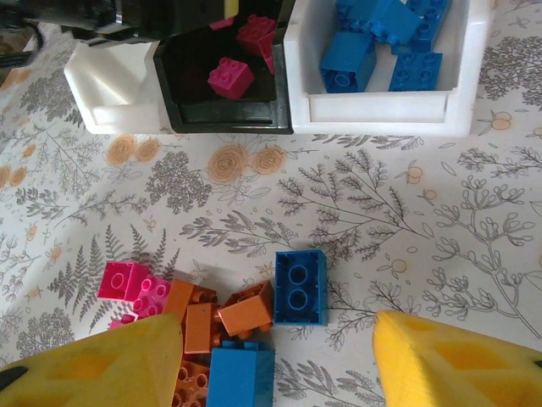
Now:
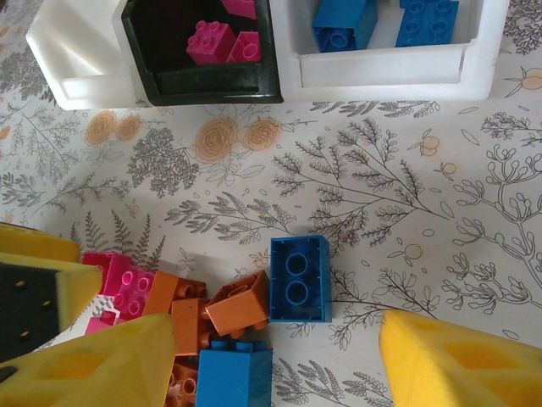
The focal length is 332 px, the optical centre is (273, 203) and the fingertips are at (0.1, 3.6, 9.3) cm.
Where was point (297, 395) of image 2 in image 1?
[296, 391]
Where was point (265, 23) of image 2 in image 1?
[280, 67]
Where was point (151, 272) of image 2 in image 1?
[167, 280]
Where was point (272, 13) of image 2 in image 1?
[286, 58]
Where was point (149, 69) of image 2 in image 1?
[175, 101]
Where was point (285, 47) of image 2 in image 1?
[297, 87]
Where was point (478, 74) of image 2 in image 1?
[458, 116]
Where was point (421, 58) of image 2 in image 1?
[411, 102]
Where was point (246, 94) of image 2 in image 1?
[260, 126]
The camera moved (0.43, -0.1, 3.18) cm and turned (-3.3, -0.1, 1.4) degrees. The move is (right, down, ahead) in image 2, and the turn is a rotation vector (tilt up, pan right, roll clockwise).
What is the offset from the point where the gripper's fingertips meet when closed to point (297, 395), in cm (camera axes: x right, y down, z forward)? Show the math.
Match in image 1: (296, 391)
Lens distortion: small
Without the rotation = (296, 391) rotated by (3.3, 0.1, -1.4) degrees = (300, 366)
Parallax in y = 366 - 395 = -29 px
Pixels from centre = 366 - 203 = 163 px
Depth = (focal length * move down - pixels from centre * move ahead) / parallax = (332 * (-0.1) - 163 * 3.18) / (-29) = (-33.2 - 518.34) / (-29) = -551.54 / (-29) = 19.0 cm
Right of the camera = (x - centre x) * depth / focal length = (297 - 273) * 19.0 / 332 = 1.4 cm
Down from the camera = (y - centre y) * depth / focal length = (395 - 203) * 19.0 / 332 = 11.0 cm
From the fingertips = (right, down, depth) - fingertips = (1.4, 11.0, 19.0) - (0.1, 3.6, 9.3) = (1.3, 7.4, 9.7) cm
Would the fingertips close on that exact spot? no
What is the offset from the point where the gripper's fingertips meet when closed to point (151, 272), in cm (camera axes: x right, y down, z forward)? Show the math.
Match in image 1: (167, 280)
Lens distortion: small
Without the rotation = (167, 280) rotated by (3.3, 0.1, -1.4) degrees = (171, 263)
Parallax in x = 171 - 151 = 20 px
Pixels from centre = 171 - 273 = -102 px
Depth = (focal length * move right - pixels from centre * move ahead) / parallax = (332 * 0.43 - (-102) * 3.18) / 20 = (142.76 - (-324.36)) / 20 = 467.12 / 20 = 23.4 cm
Right of the camera = (x - centre x) * depth / focal length = (151 - 273) * 23.4 / 332 = -8.6 cm
Down from the camera = (y - centre y) * depth / focal length = (272 - 203) * 23.4 / 332 = 4.9 cm
From the fingertips = (right, down, depth) - fingertips = (-8.6, 4.9, 23.4) - (0.1, 3.6, 9.3) = (-8.7, 1.3, 14.1) cm
Would the fingertips close on that exact spot? no
